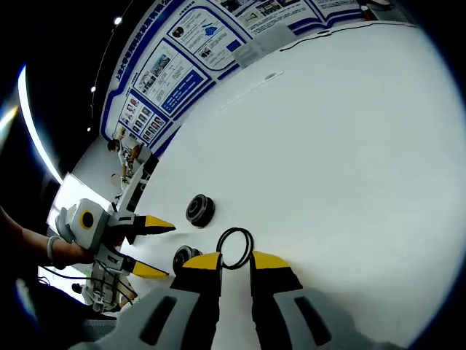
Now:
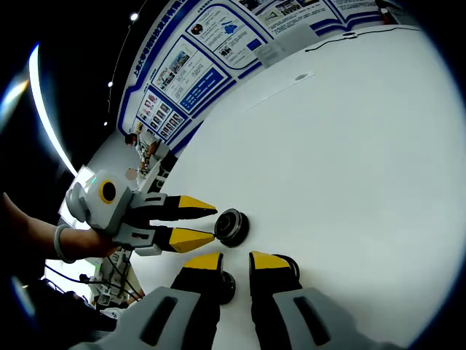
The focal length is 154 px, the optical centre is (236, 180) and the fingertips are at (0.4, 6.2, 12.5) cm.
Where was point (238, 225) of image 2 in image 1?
[204, 207]
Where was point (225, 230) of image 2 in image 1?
[193, 212]
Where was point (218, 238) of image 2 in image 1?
[188, 220]
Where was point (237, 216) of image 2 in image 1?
[203, 200]
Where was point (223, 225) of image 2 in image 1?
[191, 208]
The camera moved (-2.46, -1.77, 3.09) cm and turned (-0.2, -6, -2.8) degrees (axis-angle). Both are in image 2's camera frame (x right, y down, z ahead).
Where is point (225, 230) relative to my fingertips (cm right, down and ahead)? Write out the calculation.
In image 1: (193, 212)
Lens distortion: small
Without the rotation = (193, 212) rotated by (0.2, 6, 2.8) degrees = (209, 209)
Parallax in y = 209 - 230 = -21 px
Pixels from centre = 209 - 180 = 29 px
Depth = (focal length * move down - pixels from centre * move ahead) / parallax = (154 * (-1.77) - 29 * 3.09) / (-21) = (-272.58 - 89.61) / (-21) = -362.19 / (-21) = 17.2 cm
Right of the camera ~ -1.2 cm
Down from the camera ~ 5.9 cm
Offset = (right, down, depth) - fingertips = (-1.2, 5.9, 17.2) - (0.4, 6.2, 12.5) = (-1.6, -0.3, 4.7) cm
Between the fingers? no
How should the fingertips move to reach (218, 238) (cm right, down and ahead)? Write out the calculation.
In image 1: (188, 220)
Lens distortion: small
Without the rotation = (188, 220) rotated by (0.2, 6, 2.8) degrees = (203, 216)
Parallax in y = 216 - 238 = -22 px
Pixels from centre = 216 - 180 = 36 px
Depth = (focal length * move down - pixels from centre * move ahead) / parallax = (154 * (-1.77) - 36 * 3.09) / (-22) = (-272.58 - 111.24) / (-22) = -383.82 / (-22) = 17.4 cm
Right of the camera ~ -2.1 cm
Down from the camera ~ 7.0 cm
Offset = (right, down, depth) - fingertips = (-2.1, 7.0, 17.4) - (0.4, 6.2, 12.5) = (-2.5, 0.8, 4.9) cm
Between the fingers? no
